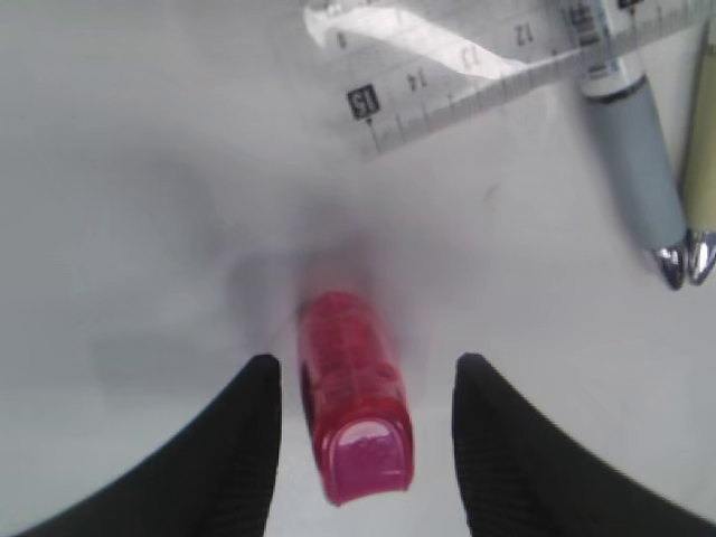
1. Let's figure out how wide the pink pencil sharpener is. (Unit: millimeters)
Approx. 20 millimeters.
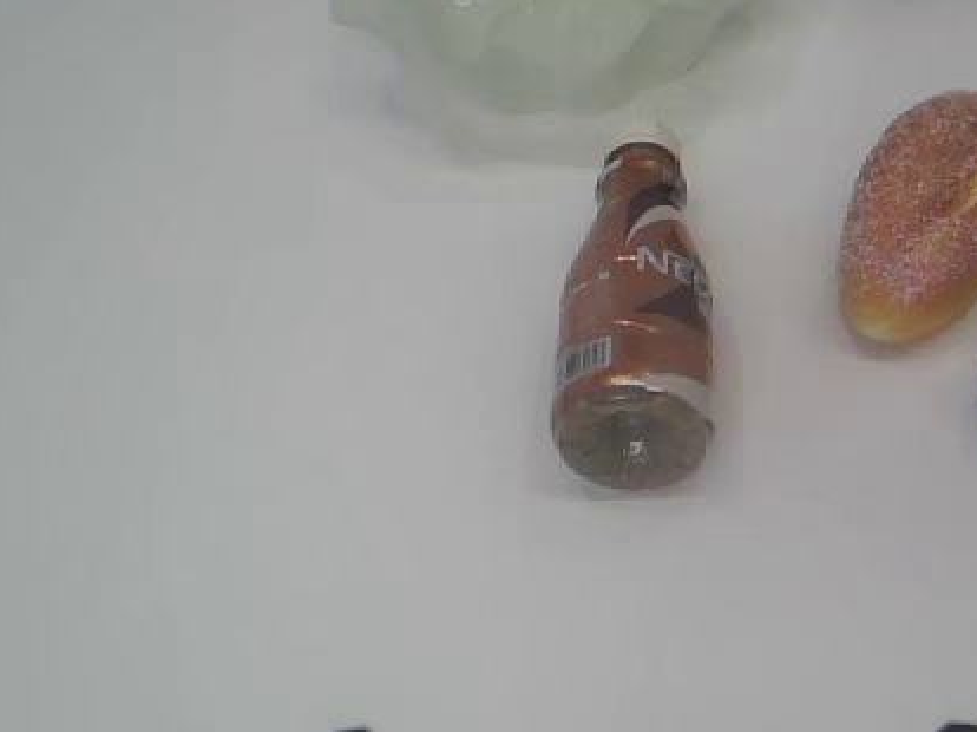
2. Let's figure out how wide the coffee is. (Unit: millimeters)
Approx. 54 millimeters.
